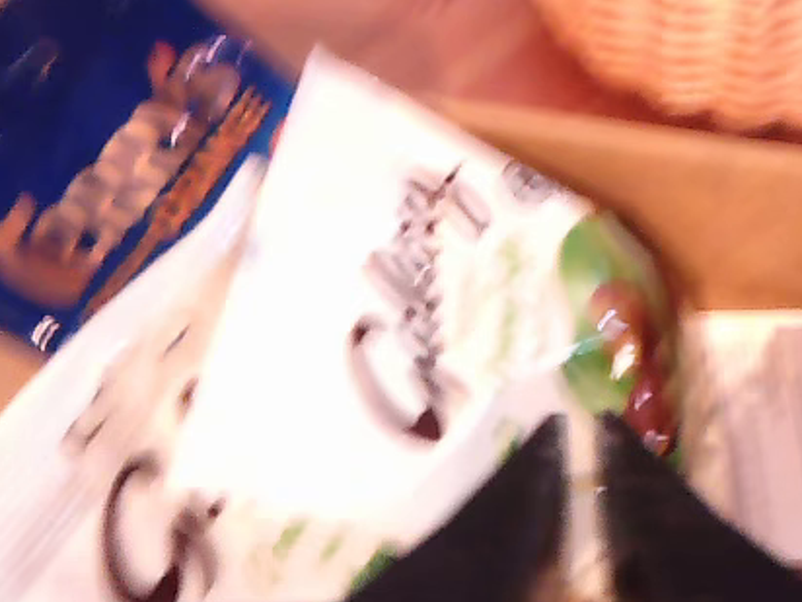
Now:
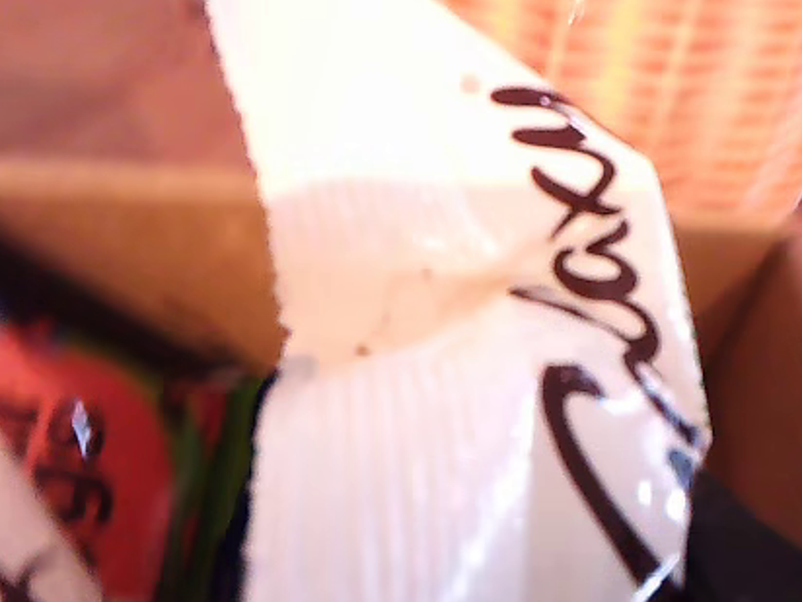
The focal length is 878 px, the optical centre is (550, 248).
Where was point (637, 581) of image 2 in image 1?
moved
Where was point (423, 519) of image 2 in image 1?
moved
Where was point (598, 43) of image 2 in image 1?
out of view
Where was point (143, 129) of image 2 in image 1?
[406, 64]
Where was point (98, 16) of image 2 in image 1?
out of view
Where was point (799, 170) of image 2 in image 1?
out of view
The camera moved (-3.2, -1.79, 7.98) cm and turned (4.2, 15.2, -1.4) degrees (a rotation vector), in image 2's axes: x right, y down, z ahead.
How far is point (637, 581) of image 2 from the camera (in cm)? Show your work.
In image 1: it moved, so can't triangulate
Depth by eye ≈ 6.8 cm
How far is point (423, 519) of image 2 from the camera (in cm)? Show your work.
In image 1: it moved, so can't triangulate
Depth by eye ≈ 6.1 cm
